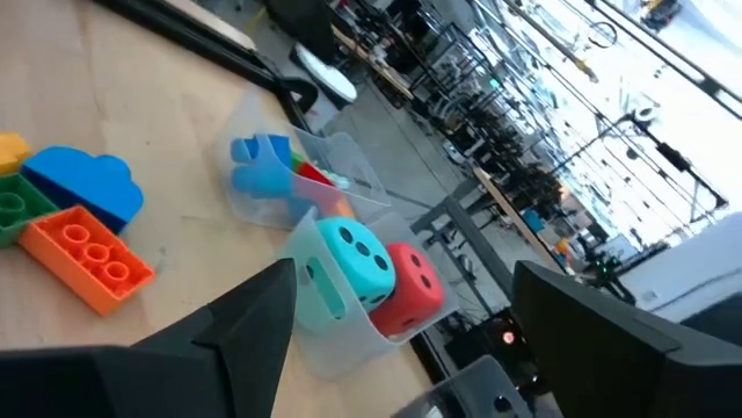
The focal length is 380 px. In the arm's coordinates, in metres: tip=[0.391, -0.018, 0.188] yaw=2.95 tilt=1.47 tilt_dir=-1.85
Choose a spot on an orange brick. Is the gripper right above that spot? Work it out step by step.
Orange brick: at (67, 239)
Where the gripper would land: below the picture
Error right in the picture ≈ -0.109 m
Error up in the picture ≈ 0.094 m
Picture right, in the arm's axes = (cos(yaw), sin(yaw)) = (cos(2.95), sin(2.95)) = (-0.982, 0.190)
Picture up, in the arm's axes = (-sin(yaw), cos(yaw)) = (-0.190, -0.982)
Move = error right * picture right + error up * picture up = -0.109 * (-0.982, 0.190) + 0.094 * (-0.190, -0.982) = (0.089, -0.113) m
Target = tip + move = (0.391, -0.018) + (0.089, -0.113) = (0.480, -0.131) m
Length of the move = sqrt(0.089^2 + (-0.113)^2) = 0.144 m
Lined up (within 0.02 m)? 0.144 >= 0.02, so no
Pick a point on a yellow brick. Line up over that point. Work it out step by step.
Yellow brick: at (14, 146)
Where the gripper would land: below the picture
Error right in the picture ≈ -0.164 m
Error up in the picture ≈ 0.121 m
Picture right, in the arm's axes = (cos(yaw), sin(yaw)) = (cos(2.95), sin(2.95)) = (-0.982, 0.190)
Picture up, in the arm's axes = (-sin(yaw), cos(yaw)) = (-0.190, -0.982)
Move = error right * picture right + error up * picture up = -0.164 * (-0.982, 0.190) + 0.121 * (-0.190, -0.982) = (0.138, -0.150) m
Target = tip + move = (0.391, -0.018) + (0.138, -0.150) = (0.529, -0.168) m
Length of the move = sqrt(0.138^2 + (-0.150)^2) = 0.204 m
Lined up before the move (within 0.02 m)? 0.204 >= 0.02, so no
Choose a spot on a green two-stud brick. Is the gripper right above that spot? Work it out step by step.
Green two-stud brick: at (27, 204)
Where the gripper would land: below the picture
Error right in the picture ≈ -0.138 m
Error up in the picture ≈ 0.104 m
Picture right, in the arm's axes = (cos(yaw), sin(yaw)) = (cos(2.95), sin(2.95)) = (-0.982, 0.190)
Picture up, in the arm's axes = (-sin(yaw), cos(yaw)) = (-0.190, -0.982)
Move = error right * picture right + error up * picture up = -0.138 * (-0.982, 0.190) + 0.104 * (-0.190, -0.982) = (0.116, -0.128) m
Target = tip + move = (0.391, -0.018) + (0.116, -0.128) = (0.507, -0.146) m
Length of the move = sqrt(0.116^2 + (-0.128)^2) = 0.173 m
Lined up (within 0.02 m)? 0.173 >= 0.02, so no
